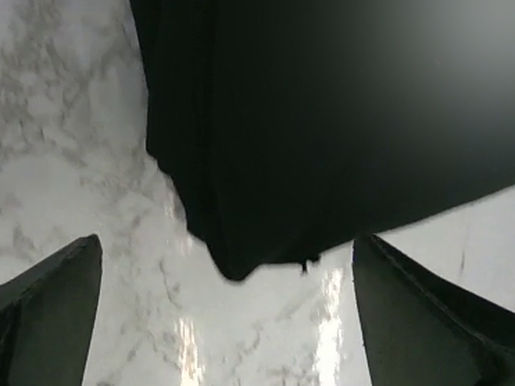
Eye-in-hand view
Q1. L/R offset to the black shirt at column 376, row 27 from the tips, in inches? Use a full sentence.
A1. The side offset from the fingertips to the black shirt at column 376, row 27 works out to 2.1in right.

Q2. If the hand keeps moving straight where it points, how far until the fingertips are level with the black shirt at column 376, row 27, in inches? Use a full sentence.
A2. The approach-axis offset between the TCP and the black shirt at column 376, row 27 is 3.2in.

